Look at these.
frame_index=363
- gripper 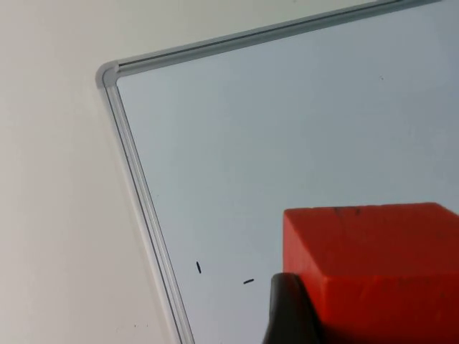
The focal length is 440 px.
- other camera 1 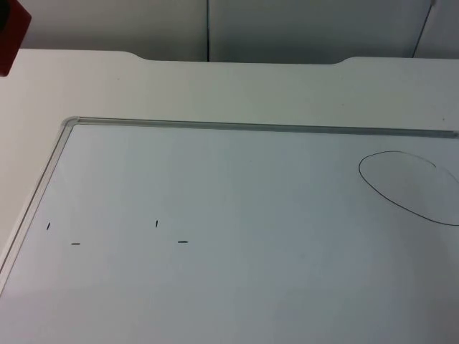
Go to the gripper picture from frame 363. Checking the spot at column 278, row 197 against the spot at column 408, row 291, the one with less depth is the spot at column 408, row 291.
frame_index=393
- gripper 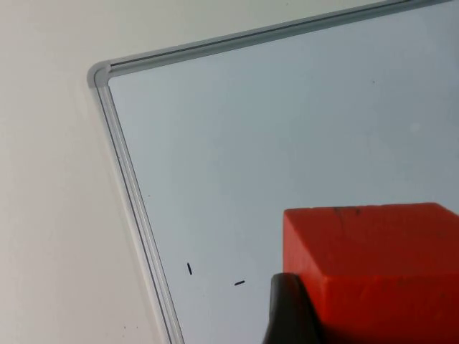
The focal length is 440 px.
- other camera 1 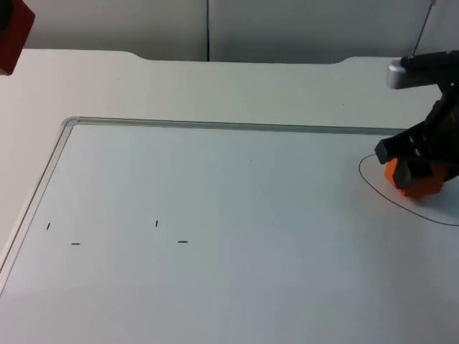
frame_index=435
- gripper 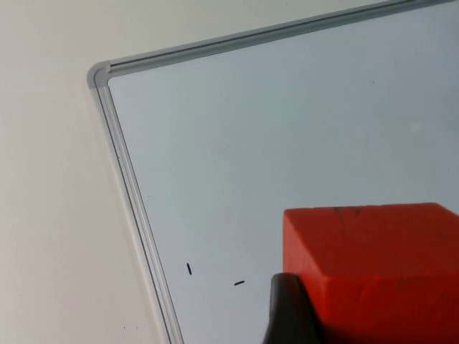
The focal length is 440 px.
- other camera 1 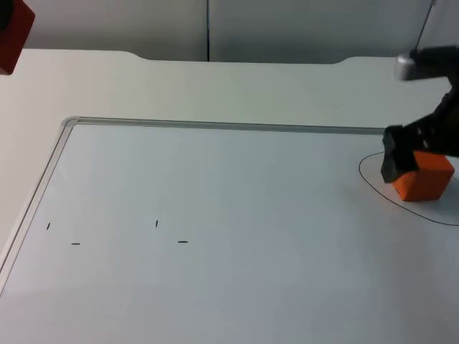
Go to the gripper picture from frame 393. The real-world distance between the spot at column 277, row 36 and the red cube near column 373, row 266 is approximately 399 mm.
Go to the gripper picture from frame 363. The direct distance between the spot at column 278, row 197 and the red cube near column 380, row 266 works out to 307 mm.
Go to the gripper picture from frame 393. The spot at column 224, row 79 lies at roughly 441 mm from the camera.
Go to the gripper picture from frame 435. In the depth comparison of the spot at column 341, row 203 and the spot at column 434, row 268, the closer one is the spot at column 434, row 268.
